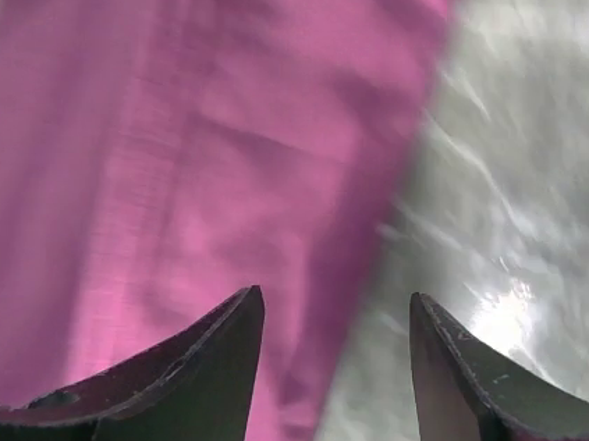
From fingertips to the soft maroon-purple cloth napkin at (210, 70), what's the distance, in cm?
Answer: 10.4 centimetres
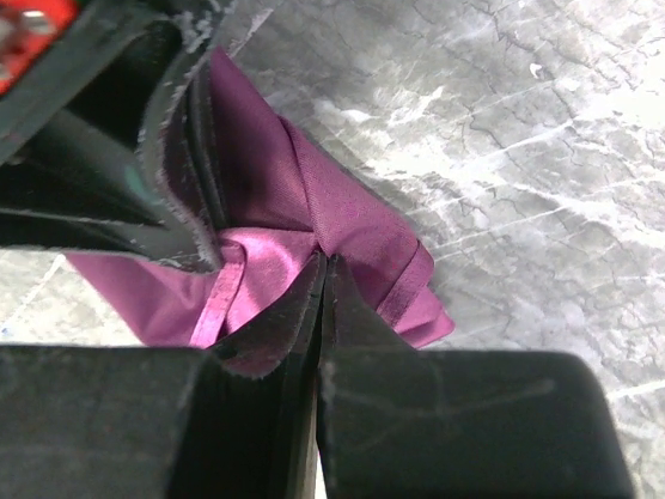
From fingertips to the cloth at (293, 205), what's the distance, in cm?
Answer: 2.3 centimetres
